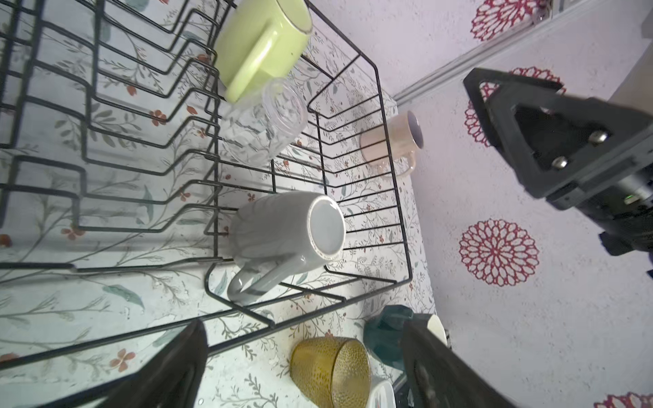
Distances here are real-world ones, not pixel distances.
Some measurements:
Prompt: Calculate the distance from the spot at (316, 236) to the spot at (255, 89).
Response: Approx. 15.5 centimeters

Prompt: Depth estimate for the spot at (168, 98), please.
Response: Approx. 24.2 centimeters

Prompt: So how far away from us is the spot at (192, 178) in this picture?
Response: Approx. 24.3 centimeters

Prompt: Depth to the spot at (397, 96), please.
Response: Approx. 83.0 centimeters

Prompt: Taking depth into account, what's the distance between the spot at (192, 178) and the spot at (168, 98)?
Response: Approx. 8.3 centimeters

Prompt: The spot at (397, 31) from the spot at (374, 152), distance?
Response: Approx. 33.2 centimeters

